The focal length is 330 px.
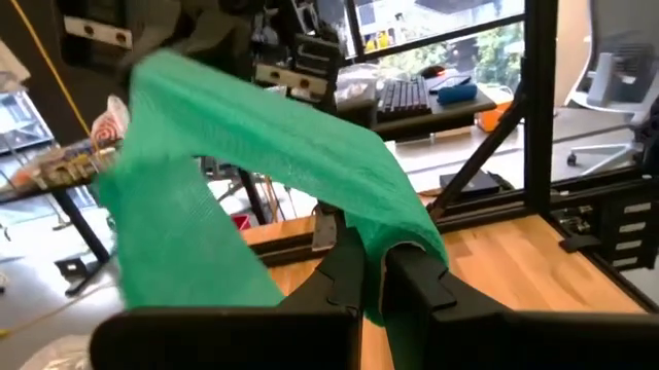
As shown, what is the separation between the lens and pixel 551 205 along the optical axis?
624mm

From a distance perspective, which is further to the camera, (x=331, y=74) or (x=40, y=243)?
(x=40, y=243)

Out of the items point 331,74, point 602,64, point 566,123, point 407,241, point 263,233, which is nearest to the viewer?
point 407,241

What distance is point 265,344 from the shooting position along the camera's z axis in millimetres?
35

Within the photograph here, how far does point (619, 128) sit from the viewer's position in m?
2.404

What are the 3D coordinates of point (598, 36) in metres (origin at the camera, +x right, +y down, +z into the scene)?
(1.395, -0.800, 1.724)

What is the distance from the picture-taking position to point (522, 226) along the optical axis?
618 mm

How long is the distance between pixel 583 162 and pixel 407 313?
8.749 feet

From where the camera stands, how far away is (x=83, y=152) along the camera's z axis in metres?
2.111

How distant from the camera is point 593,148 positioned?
2.178 m

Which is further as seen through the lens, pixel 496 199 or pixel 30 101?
pixel 30 101

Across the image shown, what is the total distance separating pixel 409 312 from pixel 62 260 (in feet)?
11.754

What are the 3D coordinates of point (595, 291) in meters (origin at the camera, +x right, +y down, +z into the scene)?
(0.370, 0.145, 0.463)

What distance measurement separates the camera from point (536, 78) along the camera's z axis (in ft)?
1.724

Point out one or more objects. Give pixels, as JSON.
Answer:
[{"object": "bandage", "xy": [258, 154]}]

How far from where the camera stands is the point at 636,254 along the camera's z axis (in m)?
0.644

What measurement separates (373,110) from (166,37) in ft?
2.797

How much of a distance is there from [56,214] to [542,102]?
16.559 feet
